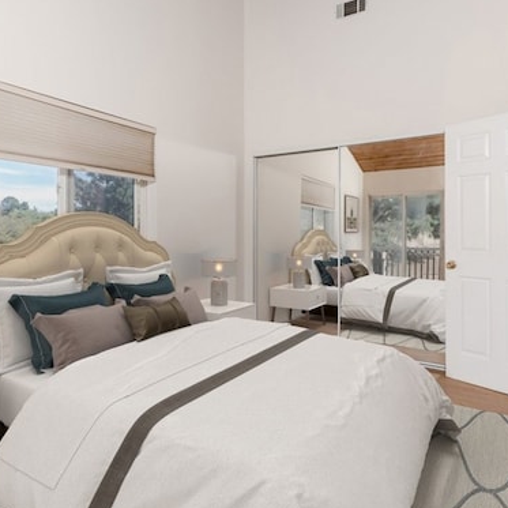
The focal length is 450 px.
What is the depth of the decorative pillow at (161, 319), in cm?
264.5
